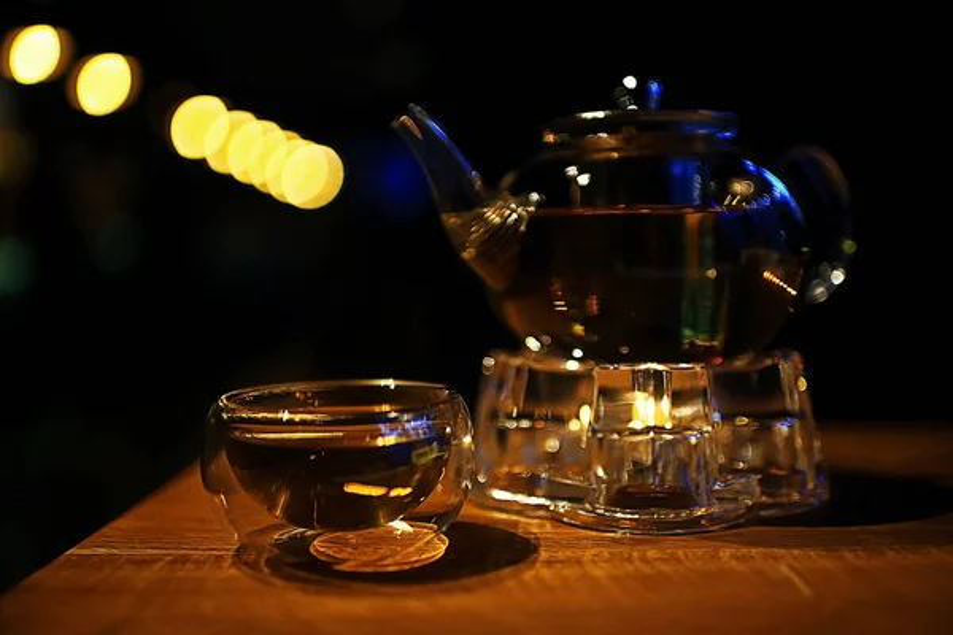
Depth reading at the glass teapot in centimetres? Round it. Return JSON. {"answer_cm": 61}
Depth reading at the teapot lid in centimetres? Round it. Return JSON. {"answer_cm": 62}
Depth reading at the cup rim in centimetres? Round it. Return JSON. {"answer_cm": 61}
